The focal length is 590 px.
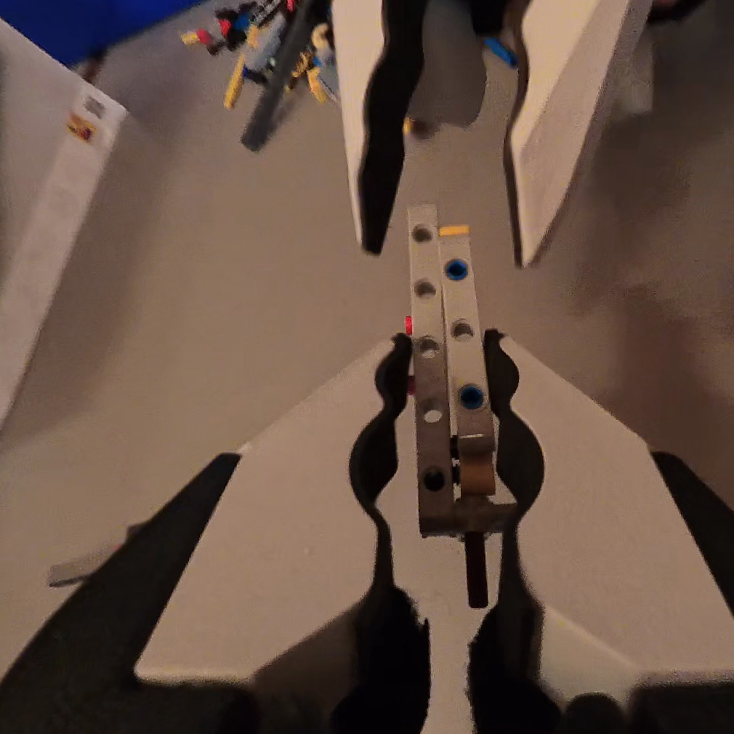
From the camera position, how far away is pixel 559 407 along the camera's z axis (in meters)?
0.102

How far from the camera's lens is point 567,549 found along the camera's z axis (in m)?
0.074

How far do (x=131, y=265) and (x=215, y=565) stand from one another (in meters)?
0.329

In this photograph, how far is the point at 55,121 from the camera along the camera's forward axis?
1.414 feet

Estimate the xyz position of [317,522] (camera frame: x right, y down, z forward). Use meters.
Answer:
(-0.006, 0.022, 0.083)

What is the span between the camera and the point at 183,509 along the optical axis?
0.288 ft

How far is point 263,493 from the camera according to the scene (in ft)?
0.293

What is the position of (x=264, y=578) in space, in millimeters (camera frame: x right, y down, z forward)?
(-12, 27, 75)

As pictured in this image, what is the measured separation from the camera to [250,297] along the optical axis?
1.008ft

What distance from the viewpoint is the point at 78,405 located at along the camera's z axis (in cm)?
34.4

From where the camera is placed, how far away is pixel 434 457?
0.409 ft

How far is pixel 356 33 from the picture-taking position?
0.159 meters

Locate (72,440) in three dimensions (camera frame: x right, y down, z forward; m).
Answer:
(-0.150, 0.041, 0.333)
